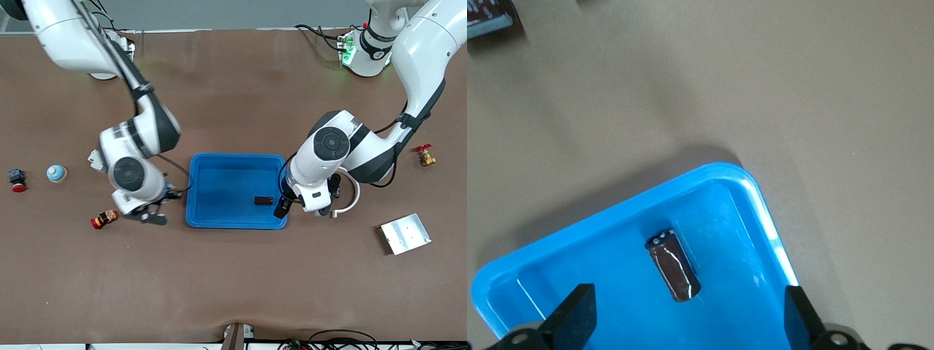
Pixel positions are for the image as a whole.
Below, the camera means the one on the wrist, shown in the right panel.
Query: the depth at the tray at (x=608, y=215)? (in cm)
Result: Looks like 26 cm.
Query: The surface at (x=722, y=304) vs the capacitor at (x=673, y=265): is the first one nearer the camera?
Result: Nope.
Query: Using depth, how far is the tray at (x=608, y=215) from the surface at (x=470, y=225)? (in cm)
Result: Close to 13 cm.
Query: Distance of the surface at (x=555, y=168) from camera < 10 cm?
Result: Nope.
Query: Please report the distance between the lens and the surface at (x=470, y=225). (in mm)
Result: I'd say 290 mm.
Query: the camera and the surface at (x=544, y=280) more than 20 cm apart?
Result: Yep.
